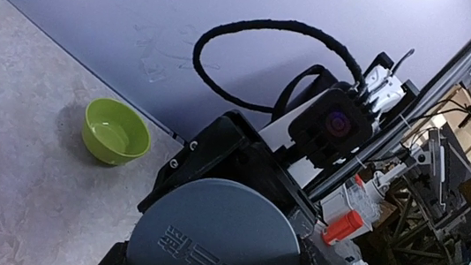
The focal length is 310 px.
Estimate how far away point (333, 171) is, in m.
0.72
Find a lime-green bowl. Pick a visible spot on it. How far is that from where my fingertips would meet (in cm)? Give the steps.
Where the fingertips would meet: pixel (212, 256), depth ≈ 9.4 cm
Lime-green bowl: pixel (115, 136), depth ≈ 48.9 cm
Ahead = object depth − fingertip depth = 48.9 − 9.4 = 39.5 cm
Right of the fingertips ≈ -15.1 cm
Down from the fingertips ≈ 0.5 cm
Total distance = √(ahead² + right² + down²) = √(39.5² + (-15.1)² + 0.5²) = 42.3 cm
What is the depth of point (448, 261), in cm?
210.6
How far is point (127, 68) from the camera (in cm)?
66.7
